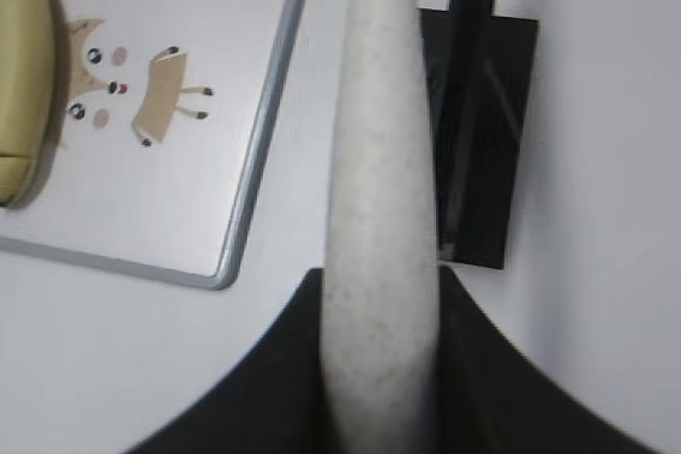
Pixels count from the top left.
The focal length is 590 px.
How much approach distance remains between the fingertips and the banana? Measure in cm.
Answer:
27.6
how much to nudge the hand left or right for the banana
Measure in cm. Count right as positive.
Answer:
-21.4
